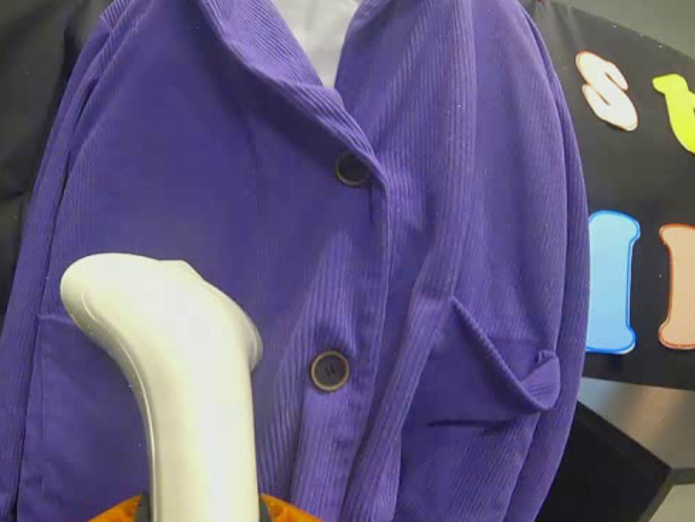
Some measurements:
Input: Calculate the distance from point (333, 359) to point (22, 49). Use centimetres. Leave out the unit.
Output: 91.6
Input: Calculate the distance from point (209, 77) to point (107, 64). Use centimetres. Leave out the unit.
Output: 8.5
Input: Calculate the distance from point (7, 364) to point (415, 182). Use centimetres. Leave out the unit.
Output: 28.6
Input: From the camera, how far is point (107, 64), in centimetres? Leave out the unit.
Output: 26.5
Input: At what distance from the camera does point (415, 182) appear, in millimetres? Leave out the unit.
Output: 255
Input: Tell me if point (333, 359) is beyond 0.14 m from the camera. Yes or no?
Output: yes
